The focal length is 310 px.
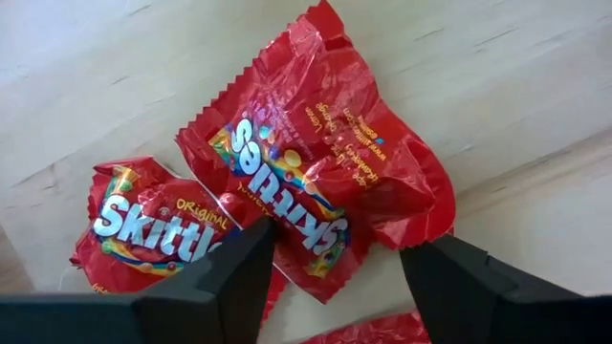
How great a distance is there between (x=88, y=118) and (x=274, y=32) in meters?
0.08

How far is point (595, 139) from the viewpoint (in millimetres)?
97

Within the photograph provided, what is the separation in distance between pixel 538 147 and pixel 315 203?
0.08 metres

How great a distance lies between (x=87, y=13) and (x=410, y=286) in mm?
150

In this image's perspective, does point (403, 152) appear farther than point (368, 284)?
No

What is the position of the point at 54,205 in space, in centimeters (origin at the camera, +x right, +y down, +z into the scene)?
(-10.6, 1.3, 12.8)

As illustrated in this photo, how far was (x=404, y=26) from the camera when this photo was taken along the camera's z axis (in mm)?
101

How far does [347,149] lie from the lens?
8.2 cm

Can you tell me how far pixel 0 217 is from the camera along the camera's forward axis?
0.432ft

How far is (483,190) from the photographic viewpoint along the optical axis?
104 millimetres

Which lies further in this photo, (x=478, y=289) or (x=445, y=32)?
(x=445, y=32)

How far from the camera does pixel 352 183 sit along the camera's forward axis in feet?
0.27

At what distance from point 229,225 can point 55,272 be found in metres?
0.09

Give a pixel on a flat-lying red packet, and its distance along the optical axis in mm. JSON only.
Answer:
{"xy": [315, 162], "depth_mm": 85}

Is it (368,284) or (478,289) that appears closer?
(478,289)

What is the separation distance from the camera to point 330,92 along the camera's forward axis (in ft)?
0.28

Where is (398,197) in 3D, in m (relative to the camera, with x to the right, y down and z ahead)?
(0.023, 0.006, 0.080)

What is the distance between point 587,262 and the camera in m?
0.10
